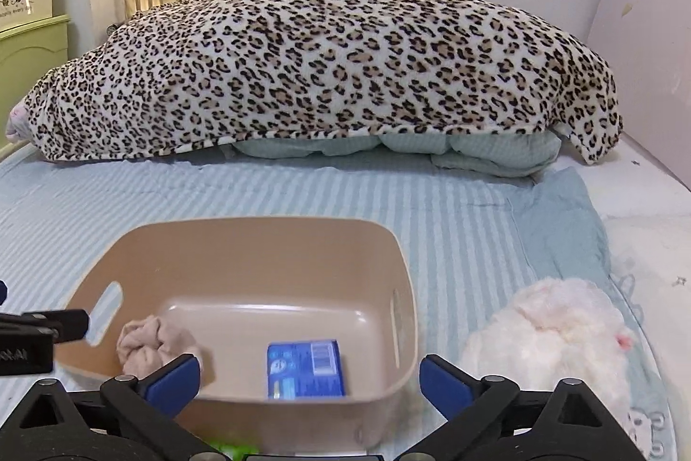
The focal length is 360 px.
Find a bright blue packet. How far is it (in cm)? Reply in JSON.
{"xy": [306, 368], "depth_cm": 31.1}
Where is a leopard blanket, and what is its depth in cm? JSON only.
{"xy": [316, 66], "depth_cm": 53.9}
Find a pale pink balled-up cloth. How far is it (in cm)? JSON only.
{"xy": [150, 342], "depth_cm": 31.5}
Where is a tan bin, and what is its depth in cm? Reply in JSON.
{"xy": [164, 251], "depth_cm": 38.3}
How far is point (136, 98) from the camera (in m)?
0.632
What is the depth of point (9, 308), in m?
0.394
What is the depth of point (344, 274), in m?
0.384
